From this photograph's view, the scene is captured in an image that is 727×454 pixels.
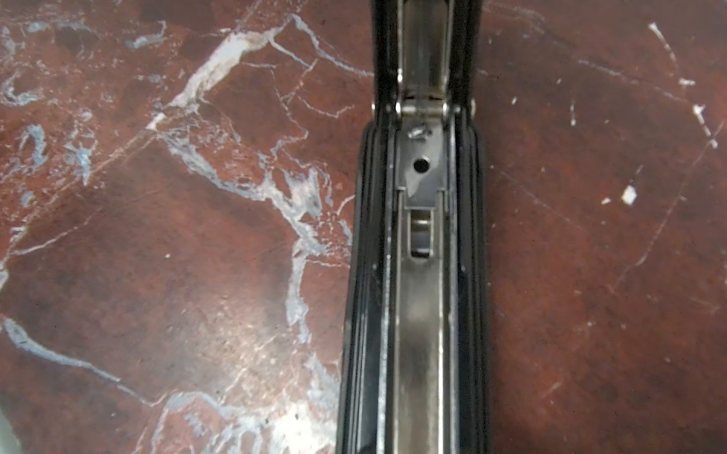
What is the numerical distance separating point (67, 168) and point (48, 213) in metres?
0.015

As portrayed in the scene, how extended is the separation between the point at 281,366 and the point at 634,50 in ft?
0.469

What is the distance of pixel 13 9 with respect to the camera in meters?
0.178

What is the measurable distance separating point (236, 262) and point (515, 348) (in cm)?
8.7

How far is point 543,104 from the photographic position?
0.125 metres

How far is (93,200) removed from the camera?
0.486ft

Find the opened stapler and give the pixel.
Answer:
[418, 308]

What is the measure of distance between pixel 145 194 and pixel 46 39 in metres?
0.078

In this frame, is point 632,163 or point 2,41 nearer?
point 632,163

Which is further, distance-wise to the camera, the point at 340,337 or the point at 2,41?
the point at 2,41

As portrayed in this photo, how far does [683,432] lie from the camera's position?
0.095m

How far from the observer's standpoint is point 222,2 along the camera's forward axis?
0.159m

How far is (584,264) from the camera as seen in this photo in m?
0.110

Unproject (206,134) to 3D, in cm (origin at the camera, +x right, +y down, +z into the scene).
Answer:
(-5.2, -2.9, 14.6)

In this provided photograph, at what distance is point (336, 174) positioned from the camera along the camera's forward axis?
0.133 meters

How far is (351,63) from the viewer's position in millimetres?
142

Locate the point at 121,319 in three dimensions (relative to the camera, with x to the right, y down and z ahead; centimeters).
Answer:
(-7.3, 2.7, 13.5)

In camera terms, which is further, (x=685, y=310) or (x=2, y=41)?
(x=2, y=41)
